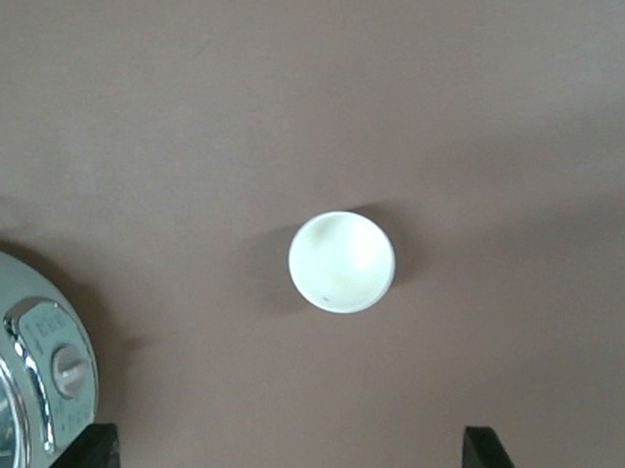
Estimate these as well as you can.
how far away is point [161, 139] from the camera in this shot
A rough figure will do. Close to 51 centimetres.
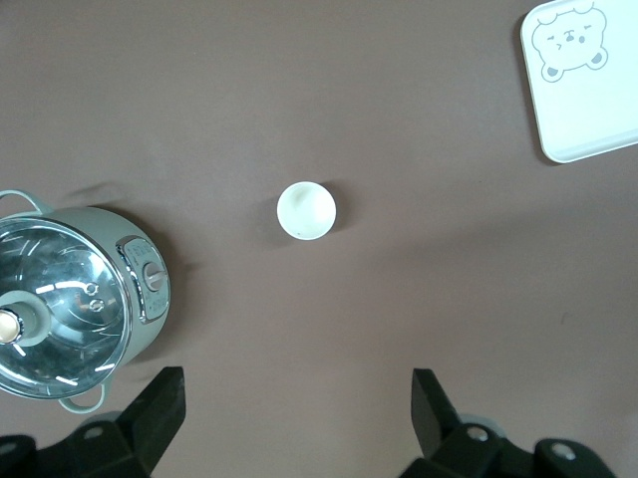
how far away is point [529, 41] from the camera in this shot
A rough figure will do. Close to 54 centimetres.
